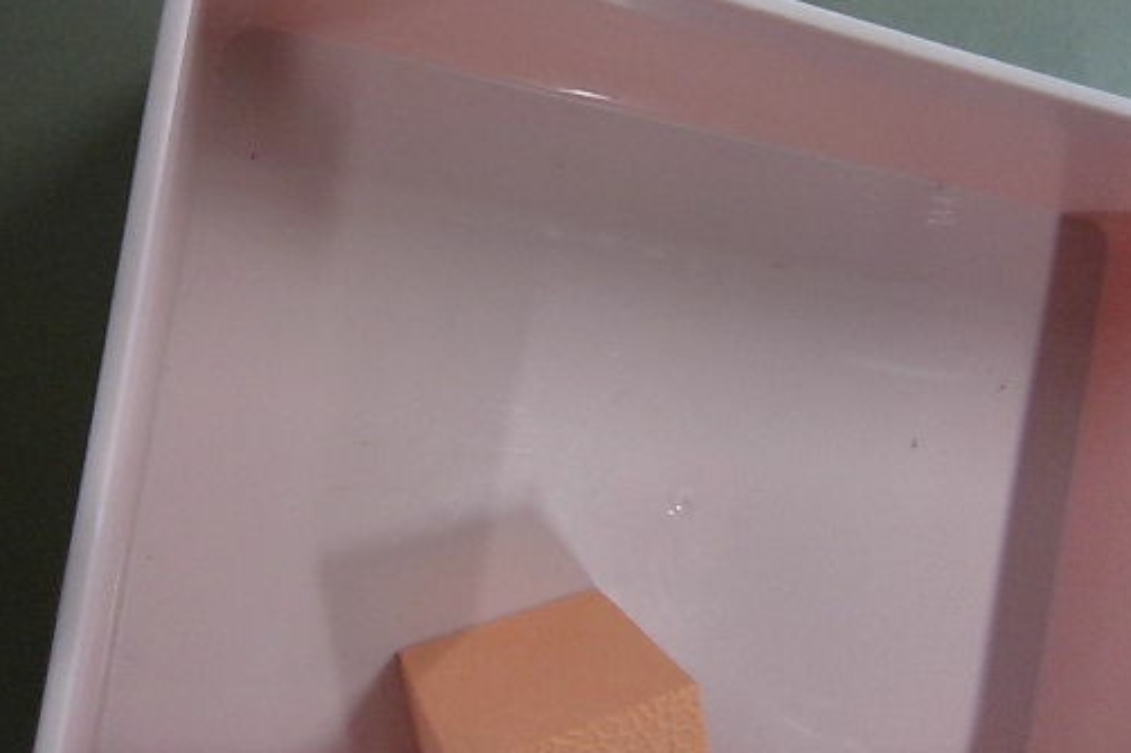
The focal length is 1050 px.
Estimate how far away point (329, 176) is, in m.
0.277
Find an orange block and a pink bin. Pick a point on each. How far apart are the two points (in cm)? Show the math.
Orange block: at (549, 697), depth ≈ 25.5 cm
Pink bin: at (561, 261), depth ≈ 30.0 cm
Difference across the image ≈ 10.6 cm
Depth difference = 30.0 − 25.5 = 4.5 cm
Total distance = √(difference across the image² + depth difference²) = √(10.6² + 4.5²) = 11.5 cm
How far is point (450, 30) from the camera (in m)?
0.254
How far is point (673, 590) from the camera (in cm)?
31.6
